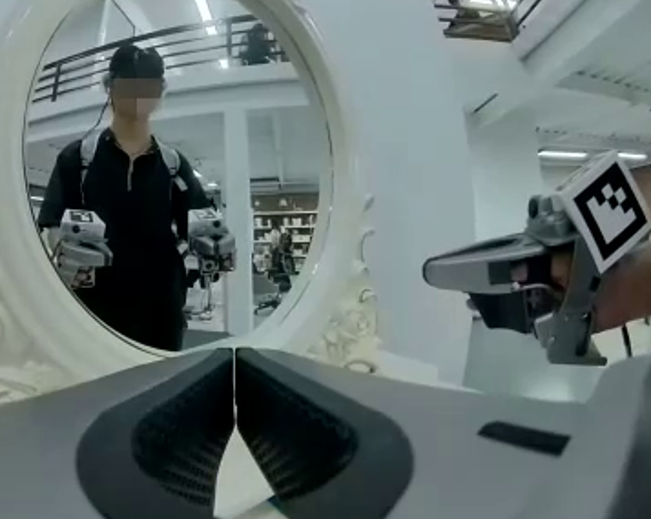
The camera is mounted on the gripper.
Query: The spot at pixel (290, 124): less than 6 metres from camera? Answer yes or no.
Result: yes
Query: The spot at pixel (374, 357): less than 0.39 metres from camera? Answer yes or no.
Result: no
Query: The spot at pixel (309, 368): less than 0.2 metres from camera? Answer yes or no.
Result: yes
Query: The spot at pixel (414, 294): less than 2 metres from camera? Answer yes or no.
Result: yes
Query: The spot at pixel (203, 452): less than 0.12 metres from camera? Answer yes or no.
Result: yes
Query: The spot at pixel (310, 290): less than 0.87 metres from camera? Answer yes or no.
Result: yes
